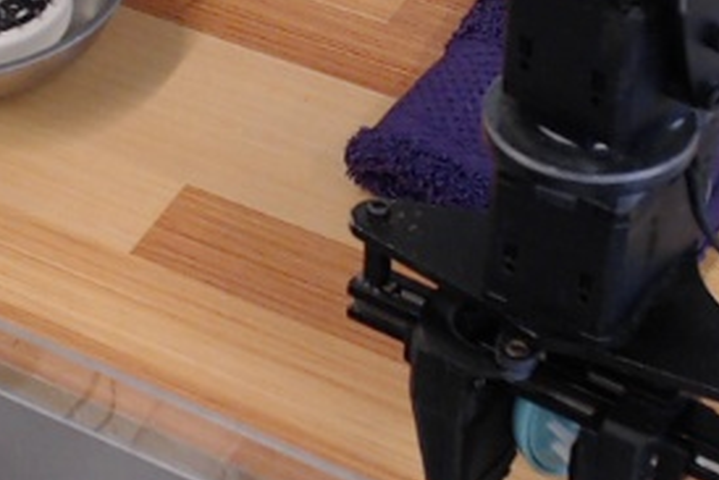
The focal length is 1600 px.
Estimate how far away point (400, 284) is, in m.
0.350
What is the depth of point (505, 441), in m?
0.364
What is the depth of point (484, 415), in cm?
34.7
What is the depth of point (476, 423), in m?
0.344
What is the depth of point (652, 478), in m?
0.314
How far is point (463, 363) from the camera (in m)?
0.330
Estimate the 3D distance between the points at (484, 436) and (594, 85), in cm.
10.7
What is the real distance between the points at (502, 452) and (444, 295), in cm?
5.0
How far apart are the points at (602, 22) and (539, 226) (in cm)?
4.9
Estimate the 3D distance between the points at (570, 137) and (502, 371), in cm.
7.0
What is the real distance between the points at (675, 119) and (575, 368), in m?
0.065
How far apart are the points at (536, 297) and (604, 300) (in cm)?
1.5
